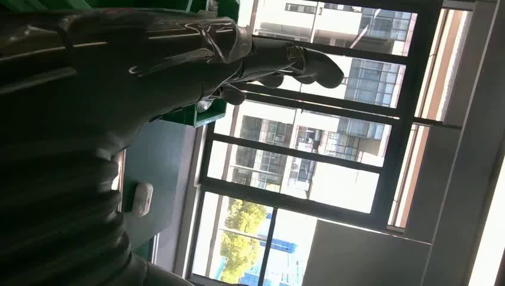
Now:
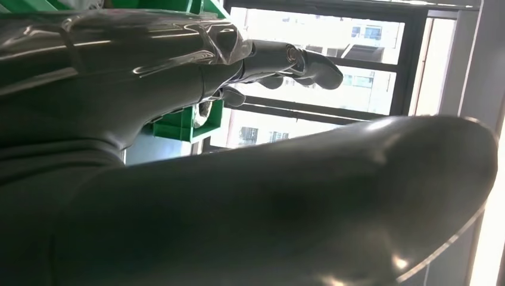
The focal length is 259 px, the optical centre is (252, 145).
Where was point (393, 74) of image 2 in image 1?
[403, 67]
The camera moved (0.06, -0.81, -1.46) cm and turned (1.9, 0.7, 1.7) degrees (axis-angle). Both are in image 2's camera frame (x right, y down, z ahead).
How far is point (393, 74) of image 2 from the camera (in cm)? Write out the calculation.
Match in image 1: (403, 67)
Lens distortion: small
With the camera's turn undone = (403, 67) rotated by (-1.9, -0.7, -1.7) degrees = (395, 72)
Shift in x = 395 − 393 = 2 px, too small to triangulate
Estimated depth ≈ 156.8 cm
